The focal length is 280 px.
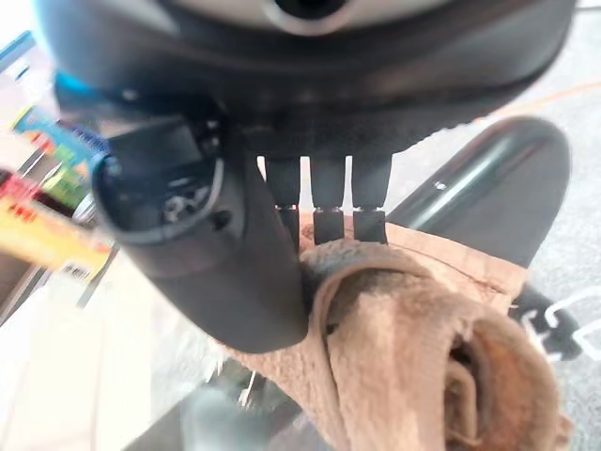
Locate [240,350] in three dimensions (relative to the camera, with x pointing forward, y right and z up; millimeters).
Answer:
(85, -18, -36)

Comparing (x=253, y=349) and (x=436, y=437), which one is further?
(x=253, y=349)

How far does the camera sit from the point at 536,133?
6.82 inches

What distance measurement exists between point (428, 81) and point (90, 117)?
62 mm

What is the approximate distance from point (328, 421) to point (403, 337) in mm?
34

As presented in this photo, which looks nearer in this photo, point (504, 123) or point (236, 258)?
point (236, 258)

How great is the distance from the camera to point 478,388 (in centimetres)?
7.2

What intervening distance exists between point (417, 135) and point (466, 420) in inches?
2.77

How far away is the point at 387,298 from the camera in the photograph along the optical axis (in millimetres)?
75

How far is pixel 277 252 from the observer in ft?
0.237

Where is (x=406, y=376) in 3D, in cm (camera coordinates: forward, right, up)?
(6.4, 2.4, -3.2)

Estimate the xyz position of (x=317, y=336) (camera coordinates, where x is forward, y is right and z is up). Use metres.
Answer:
(0.083, 0.005, -0.031)

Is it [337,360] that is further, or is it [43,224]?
[43,224]

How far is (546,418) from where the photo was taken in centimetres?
6.8

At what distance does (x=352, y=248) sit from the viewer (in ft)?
0.287

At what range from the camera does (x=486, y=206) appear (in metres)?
0.179

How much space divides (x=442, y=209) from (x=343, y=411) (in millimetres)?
144

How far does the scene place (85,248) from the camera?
1.449 ft

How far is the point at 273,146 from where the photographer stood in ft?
0.228

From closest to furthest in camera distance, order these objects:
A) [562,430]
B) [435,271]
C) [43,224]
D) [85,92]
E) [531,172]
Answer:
[85,92], [562,430], [435,271], [531,172], [43,224]

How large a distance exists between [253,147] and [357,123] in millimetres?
25

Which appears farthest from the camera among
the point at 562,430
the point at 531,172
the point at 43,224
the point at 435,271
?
the point at 43,224

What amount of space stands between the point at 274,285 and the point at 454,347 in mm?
47
